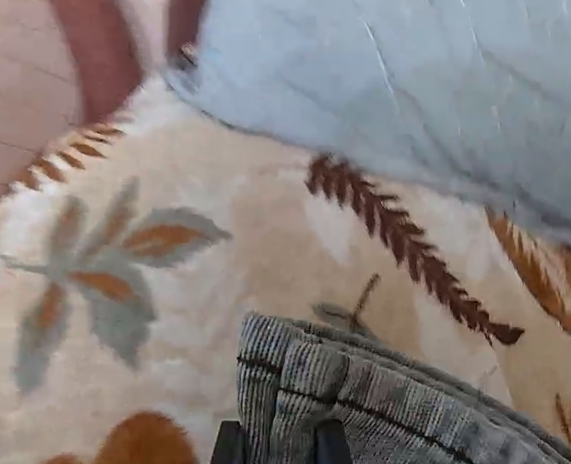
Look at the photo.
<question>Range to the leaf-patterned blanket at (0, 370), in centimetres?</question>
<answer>22.4 centimetres</answer>
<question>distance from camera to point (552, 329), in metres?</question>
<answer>0.297 metres</answer>
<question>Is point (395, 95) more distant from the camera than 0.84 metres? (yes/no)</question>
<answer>No</answer>
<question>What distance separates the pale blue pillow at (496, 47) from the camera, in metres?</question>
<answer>0.327 metres</answer>
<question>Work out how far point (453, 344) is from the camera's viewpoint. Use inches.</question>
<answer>10.9 inches</answer>
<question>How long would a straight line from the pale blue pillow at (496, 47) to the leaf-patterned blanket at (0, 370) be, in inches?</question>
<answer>16.6 inches</answer>
